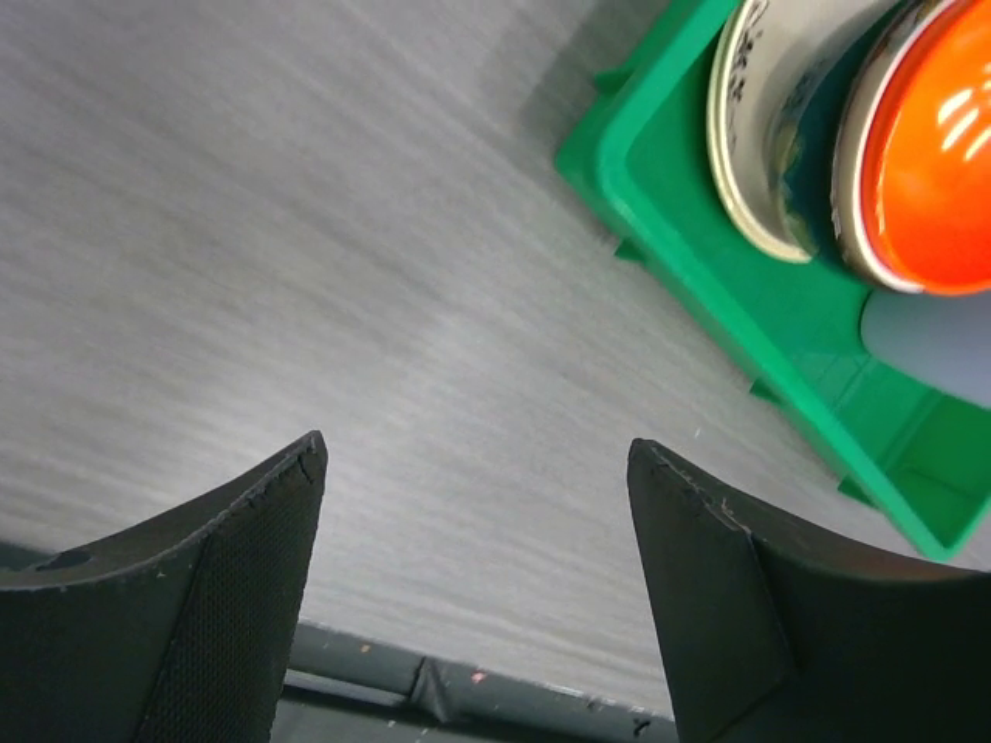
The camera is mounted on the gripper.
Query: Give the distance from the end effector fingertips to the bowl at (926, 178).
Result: 8.1 inches
